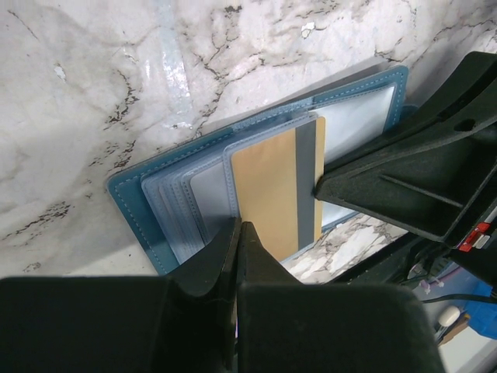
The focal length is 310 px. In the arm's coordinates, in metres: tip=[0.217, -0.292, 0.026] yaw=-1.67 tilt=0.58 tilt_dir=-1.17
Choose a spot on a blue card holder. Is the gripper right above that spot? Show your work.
Blue card holder: at (125, 184)
Going straight down, the gripper lands at: (221, 209)
Gap right in the picture ≈ -0.043 m
Gap up in the picture ≈ 0.033 m
Picture right, in the arm's axes = (cos(yaw), sin(yaw)) = (cos(-1.67), sin(-1.67)) = (-0.099, -0.995)
Picture up, in the arm's axes = (-sin(yaw), cos(yaw)) = (0.995, -0.099)
Move = gap right × picture right + gap up × picture up = -0.043 × (-0.099, -0.995) + 0.033 × (0.995, -0.099) = (0.037, 0.040) m
New position = tip + move = (0.217, -0.292) + (0.037, 0.040) = (0.254, -0.252) m
Length of the move = √(0.037² + 0.040²) = 0.054 m
Lined up (within 0.02 m)? 0.054 ≥ 0.02, so no
